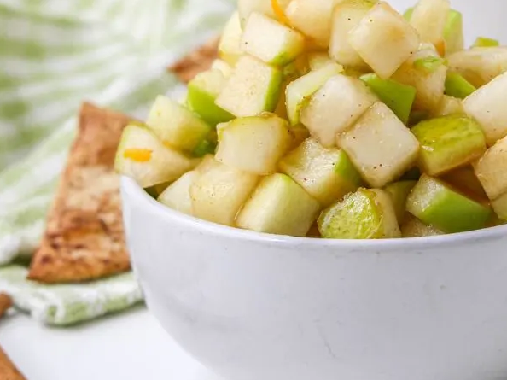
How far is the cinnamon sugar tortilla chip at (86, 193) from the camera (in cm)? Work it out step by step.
Opposite edges: (122, 113), (66, 283)
Physical span ≈ 6.6 cm
Span in pixels = √((122 - 66)² + (283 - 113)²) = 179 px
Focal length ≈ 2970 px
Depth = focal length × physical span / span in pixels = 2970 × 6.6 / 179 = 109.5 cm
